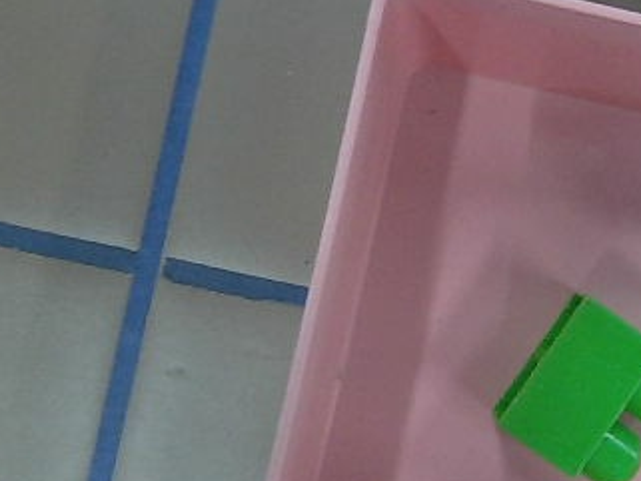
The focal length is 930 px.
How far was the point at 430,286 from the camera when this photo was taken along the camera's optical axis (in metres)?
0.393

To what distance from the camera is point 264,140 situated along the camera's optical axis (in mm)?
404

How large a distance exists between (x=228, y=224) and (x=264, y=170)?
0.091ft

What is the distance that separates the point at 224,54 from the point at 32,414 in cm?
17.2

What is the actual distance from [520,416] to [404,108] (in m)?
0.137

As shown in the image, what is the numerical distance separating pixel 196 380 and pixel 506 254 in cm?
14.2

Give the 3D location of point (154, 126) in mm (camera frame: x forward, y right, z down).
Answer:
(410, -70, -49)

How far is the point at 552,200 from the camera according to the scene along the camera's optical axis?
15.25 inches

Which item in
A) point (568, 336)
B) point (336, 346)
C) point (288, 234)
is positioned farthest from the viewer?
point (288, 234)

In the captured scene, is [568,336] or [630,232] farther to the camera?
[630,232]

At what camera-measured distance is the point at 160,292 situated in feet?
1.342

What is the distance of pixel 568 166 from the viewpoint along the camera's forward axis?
0.387 meters

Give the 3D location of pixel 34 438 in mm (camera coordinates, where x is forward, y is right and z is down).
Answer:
(414, -118, 82)

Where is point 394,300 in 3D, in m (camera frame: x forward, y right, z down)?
(0.394, 0.031, 0.025)

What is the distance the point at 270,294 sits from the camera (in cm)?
40.4

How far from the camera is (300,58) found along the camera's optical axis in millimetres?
403

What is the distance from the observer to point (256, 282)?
40.4cm

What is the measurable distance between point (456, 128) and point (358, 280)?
77 millimetres

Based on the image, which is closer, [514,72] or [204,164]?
[514,72]

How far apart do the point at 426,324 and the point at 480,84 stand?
0.346 ft

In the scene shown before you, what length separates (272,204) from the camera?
0.403 m

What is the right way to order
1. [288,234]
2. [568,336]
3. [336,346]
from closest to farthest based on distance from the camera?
[568,336] < [336,346] < [288,234]

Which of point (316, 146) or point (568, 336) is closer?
point (568, 336)
